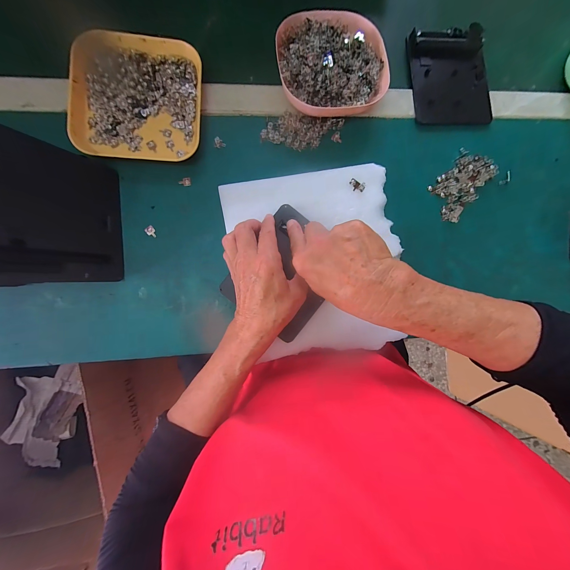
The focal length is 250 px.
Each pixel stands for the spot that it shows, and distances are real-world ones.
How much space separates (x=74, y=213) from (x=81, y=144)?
0.300 feet

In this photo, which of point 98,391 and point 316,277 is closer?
point 316,277

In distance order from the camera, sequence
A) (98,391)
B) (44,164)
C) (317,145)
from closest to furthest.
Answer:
1. (44,164)
2. (317,145)
3. (98,391)

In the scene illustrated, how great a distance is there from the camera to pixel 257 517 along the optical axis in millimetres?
173

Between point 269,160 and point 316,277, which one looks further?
point 269,160

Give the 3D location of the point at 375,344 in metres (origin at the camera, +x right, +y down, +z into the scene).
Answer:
(0.119, 0.078, 0.323)

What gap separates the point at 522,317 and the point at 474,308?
0.04 meters

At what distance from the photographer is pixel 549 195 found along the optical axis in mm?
353

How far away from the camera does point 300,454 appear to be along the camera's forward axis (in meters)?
0.20

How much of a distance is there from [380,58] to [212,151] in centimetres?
24.5

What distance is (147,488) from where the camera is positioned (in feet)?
0.74

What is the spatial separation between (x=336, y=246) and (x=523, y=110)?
38.2 cm

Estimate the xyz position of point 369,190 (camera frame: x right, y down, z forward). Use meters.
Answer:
(0.110, -0.123, 0.321)

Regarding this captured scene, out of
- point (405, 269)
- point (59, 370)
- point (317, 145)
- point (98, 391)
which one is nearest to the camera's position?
point (405, 269)

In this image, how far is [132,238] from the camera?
30.2cm

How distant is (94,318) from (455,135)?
53.5 cm

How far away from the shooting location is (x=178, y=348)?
0.31m

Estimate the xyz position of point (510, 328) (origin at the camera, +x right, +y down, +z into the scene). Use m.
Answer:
(0.180, 0.035, 0.196)

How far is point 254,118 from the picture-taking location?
319mm

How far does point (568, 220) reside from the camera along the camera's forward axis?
35.4cm

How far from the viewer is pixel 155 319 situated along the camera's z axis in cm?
30.7

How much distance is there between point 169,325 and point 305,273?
0.630 feet

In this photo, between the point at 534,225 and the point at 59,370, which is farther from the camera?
the point at 59,370
